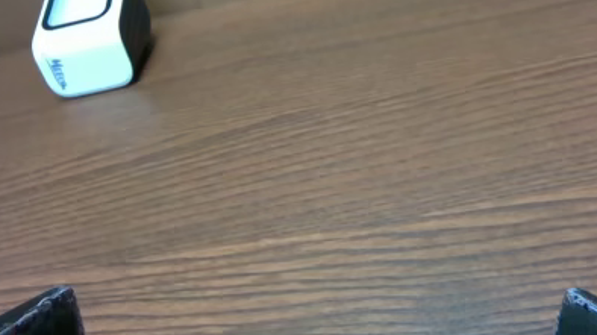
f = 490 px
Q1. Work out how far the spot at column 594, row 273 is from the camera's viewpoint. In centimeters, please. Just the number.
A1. 22.3

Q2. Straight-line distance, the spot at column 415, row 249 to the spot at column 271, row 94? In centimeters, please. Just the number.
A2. 19.6

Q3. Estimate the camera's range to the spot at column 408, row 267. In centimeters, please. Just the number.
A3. 25.2

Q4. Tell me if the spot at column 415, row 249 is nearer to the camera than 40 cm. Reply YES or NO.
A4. YES

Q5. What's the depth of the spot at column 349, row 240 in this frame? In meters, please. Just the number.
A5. 0.273

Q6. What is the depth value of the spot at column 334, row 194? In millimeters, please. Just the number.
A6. 302

